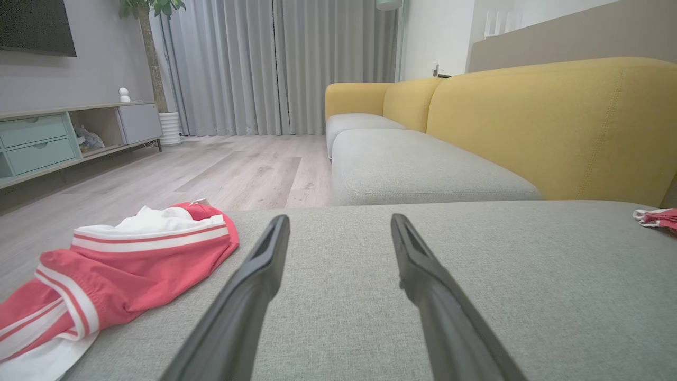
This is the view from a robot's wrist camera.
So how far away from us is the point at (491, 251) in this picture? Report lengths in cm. 31.8
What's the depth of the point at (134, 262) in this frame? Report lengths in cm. 25.0
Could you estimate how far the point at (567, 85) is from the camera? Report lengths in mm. 686
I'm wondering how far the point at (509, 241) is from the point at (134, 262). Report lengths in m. 0.438
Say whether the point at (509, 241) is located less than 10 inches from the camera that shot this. nope
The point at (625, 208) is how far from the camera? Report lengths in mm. 475
